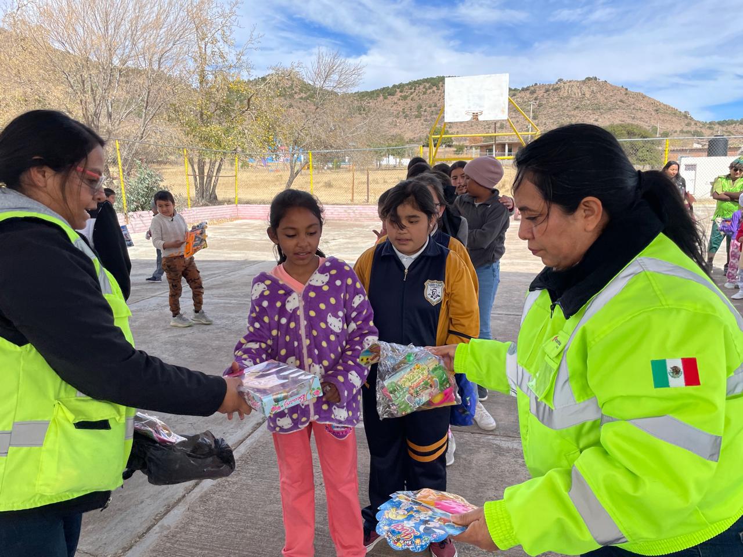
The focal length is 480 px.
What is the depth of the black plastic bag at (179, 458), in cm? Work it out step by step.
Opposite edges: (128, 460), (235, 461)
Physical size ~ 36.7 cm
Apparent size = sqrt((235 - 128)**2 + (461 - 460)**2) = 107 px
Distance = focal length * physical size / apparent size = 480 * 36.7 / 107 = 164.6 cm
